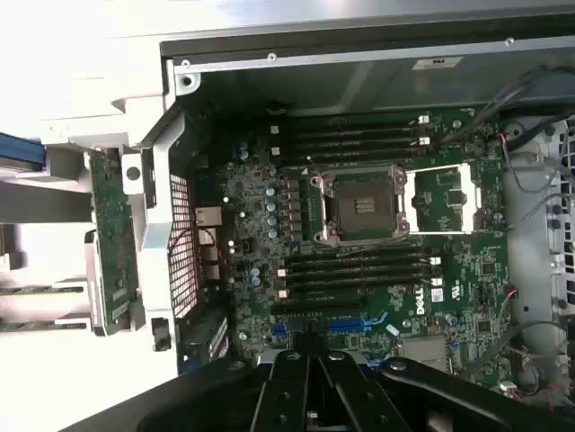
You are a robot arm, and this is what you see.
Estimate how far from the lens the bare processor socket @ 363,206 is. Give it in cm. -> 35.4 cm
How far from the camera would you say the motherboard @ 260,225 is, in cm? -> 35.7 cm
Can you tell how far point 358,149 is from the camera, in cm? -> 35.3 cm
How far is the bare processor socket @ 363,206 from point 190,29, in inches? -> 8.7 in
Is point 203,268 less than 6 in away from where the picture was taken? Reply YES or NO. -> NO
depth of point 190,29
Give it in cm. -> 20.8 cm
